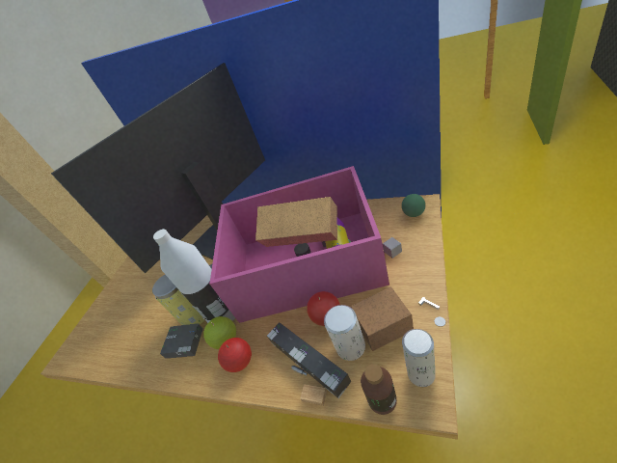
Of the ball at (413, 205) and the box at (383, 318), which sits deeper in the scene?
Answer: ball
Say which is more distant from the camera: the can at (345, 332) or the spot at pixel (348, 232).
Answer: spot at pixel (348, 232)
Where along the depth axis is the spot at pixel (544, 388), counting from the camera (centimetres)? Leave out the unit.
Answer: 136.0
